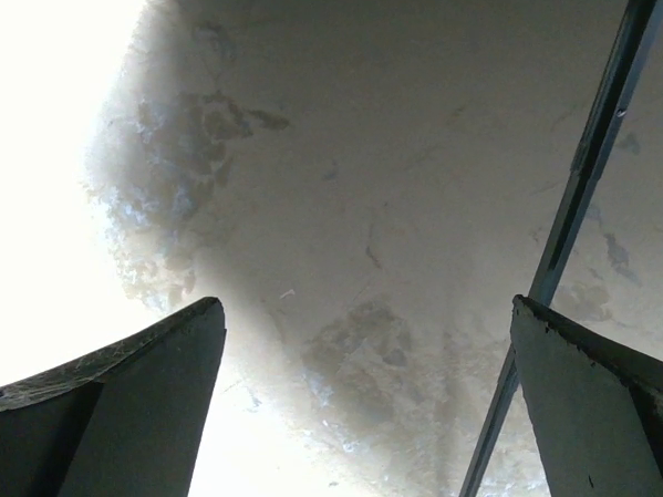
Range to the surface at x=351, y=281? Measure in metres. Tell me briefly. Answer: The surface at x=351, y=281 is at a depth of 0.334 metres.
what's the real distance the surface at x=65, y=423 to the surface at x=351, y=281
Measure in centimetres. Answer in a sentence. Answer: The direct distance between the surface at x=65, y=423 and the surface at x=351, y=281 works out to 26.6 centimetres.
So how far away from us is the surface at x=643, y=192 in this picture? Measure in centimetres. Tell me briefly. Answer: The depth of the surface at x=643, y=192 is 34.1 centimetres.
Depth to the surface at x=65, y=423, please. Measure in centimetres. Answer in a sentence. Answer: The surface at x=65, y=423 lies at roughly 7.3 centimetres from the camera.
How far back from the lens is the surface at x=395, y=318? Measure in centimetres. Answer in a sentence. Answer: From the lens, the surface at x=395, y=318 is about 32.5 centimetres away.
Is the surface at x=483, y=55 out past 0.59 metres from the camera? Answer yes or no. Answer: No.
